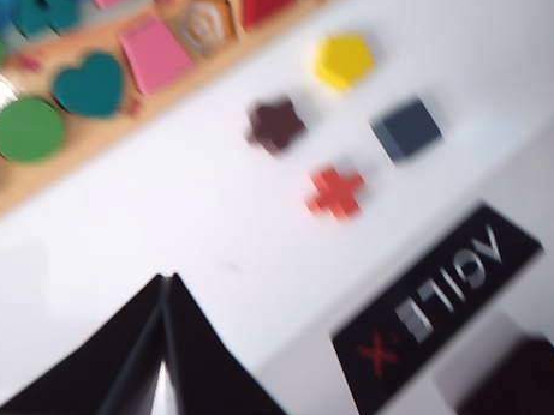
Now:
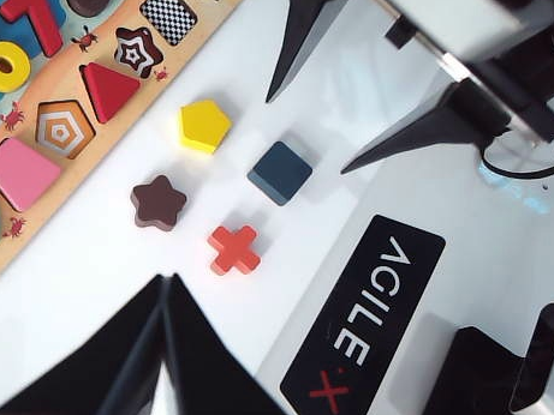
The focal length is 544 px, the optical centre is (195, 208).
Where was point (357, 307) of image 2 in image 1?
[432, 284]
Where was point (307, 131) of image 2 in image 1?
[446, 96]
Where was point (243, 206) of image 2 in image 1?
[357, 152]
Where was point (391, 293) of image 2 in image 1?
[470, 281]
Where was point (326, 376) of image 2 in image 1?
[379, 338]
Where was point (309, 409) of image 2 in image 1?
[353, 368]
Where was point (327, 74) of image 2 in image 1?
[486, 40]
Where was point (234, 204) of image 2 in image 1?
[350, 147]
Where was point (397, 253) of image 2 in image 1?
[489, 243]
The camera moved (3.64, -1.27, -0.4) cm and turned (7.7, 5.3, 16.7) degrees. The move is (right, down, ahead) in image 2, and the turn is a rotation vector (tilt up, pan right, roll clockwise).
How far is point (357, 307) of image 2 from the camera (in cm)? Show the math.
In image 1: (432, 284)
Lens distortion: small
Corrected for the turn = (432, 284) rotated by (-7.7, -5.3, -16.7) degrees = (401, 291)
Parallax in x = 401 - 357 = 44 px
Pixels from centre = 401 - 195 = 206 px
Depth = (focal length * move right - pixels from centre * move ahead) / parallax = (544 * 3.64 - 206 * (-0.4)) / 44 = (1980.16 - (-82.4)) / 44 = 2062.56 / 44 = 46.9 cm
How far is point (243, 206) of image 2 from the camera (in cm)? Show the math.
In image 1: (357, 152)
Lens distortion: small
Corrected for the turn = (357, 152) rotated by (-7.7, -5.3, -16.7) degrees = (291, 189)
Parallax in x = 291 - 243 = 48 px
Pixels from centre = 291 - 195 = 96 px
Depth = (focal length * move right - pixels from centre * move ahead) / parallax = (544 * 3.64 - 96 * (-0.4)) / 48 = (1980.16 - (-38.4)) / 48 = 2018.56 / 48 = 42.1 cm
